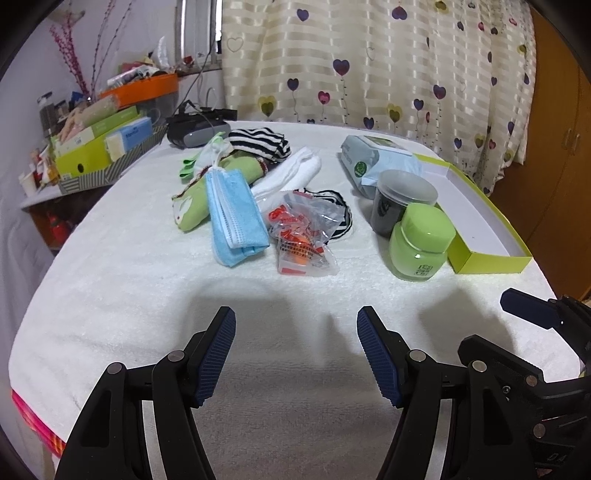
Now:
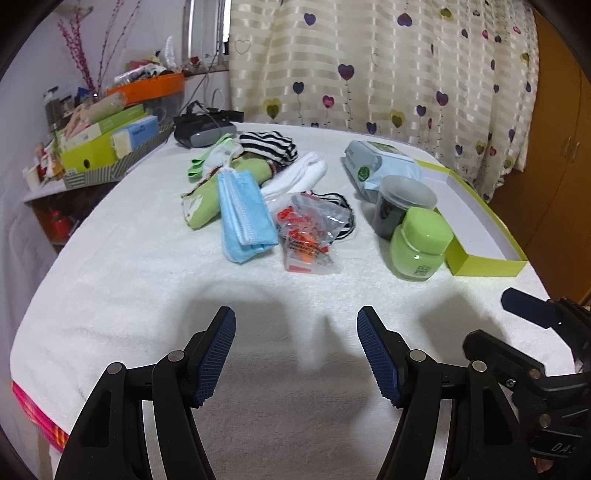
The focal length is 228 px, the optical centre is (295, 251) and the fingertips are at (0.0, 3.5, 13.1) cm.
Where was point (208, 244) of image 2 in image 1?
[199, 246]
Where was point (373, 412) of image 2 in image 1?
[371, 422]
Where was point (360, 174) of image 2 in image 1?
[356, 169]
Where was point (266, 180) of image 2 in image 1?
[258, 179]
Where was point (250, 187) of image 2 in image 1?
[240, 187]
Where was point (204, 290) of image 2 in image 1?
[195, 296]
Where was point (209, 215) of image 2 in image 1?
[200, 217]
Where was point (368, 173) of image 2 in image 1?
[365, 168]
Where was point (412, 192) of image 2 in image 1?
[411, 187]
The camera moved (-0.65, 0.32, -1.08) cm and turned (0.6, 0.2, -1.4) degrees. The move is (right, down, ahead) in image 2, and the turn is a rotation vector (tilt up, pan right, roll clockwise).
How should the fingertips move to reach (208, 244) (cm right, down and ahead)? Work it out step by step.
In image 1: (199, 246)
Lens distortion: too large to triangulate
Estimated depth ≈ 22.5 cm
Right of the camera ≈ -9.0 cm
Down from the camera ≈ -0.7 cm
From the fingertips = (right, down, depth) - fingertips = (-9.0, -0.7, 22.5) - (0.0, 3.5, 13.1) = (-9.0, -4.2, 9.4) cm
Between the fingers? no
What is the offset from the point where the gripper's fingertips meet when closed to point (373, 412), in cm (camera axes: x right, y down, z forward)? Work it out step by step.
In image 1: (371, 422)
Lens distortion: too large to triangulate
Estimated depth ≈ 11.9 cm
Right of the camera ≈ 5.3 cm
Down from the camera ≈ 10.9 cm
From the fingertips = (right, down, depth) - fingertips = (5.3, 10.9, 11.9) - (0.0, 3.5, 13.1) = (5.3, 7.4, -1.2) cm
Between the fingers? no
